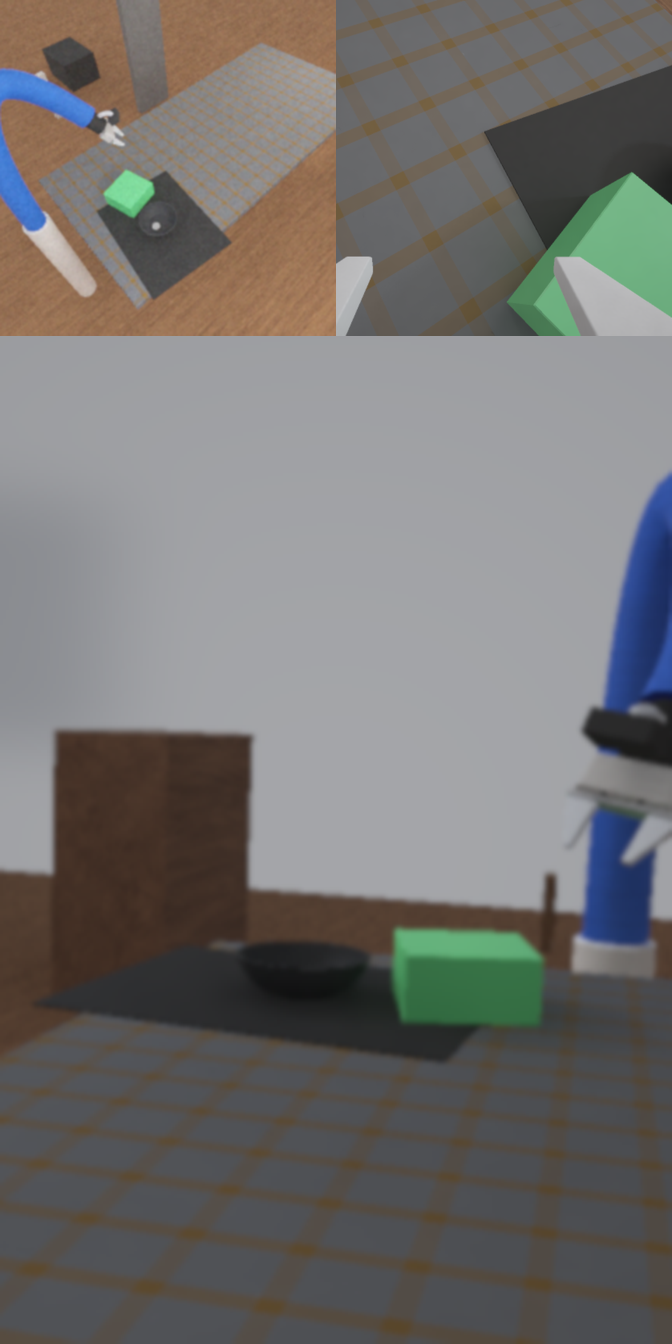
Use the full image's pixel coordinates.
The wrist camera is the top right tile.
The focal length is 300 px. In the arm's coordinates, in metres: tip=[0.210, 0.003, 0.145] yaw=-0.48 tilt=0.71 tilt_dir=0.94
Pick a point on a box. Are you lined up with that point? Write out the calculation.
Box: at (634, 258)
Where the gripper would land if lowered straight down: (435, 282)
Gap right in the picture ≈ 0.120 m
Gap up in the picture ≈ 0.013 m
Picture right, in the arm's axes = (cos(yaw), sin(yaw)) = (cos(-0.48), sin(-0.48)) = (0.887, -0.462)
Picture up, in the arm's axes = (-sin(yaw), cos(yaw)) = (0.462, 0.887)
Move = gap right * picture right + gap up * picture up = 0.120 * (0.887, -0.462) + 0.013 * (0.462, 0.887) = (0.112, -0.044) m
Target = tip + move = (0.210, 0.003) + (0.112, -0.044) = (0.322, -0.041) m
Distance to move = sqrt(0.112^2 + (-0.044)^2) = 0.120 m
Lined up (within 0.02 m)? 0.120 >= 0.02, so no
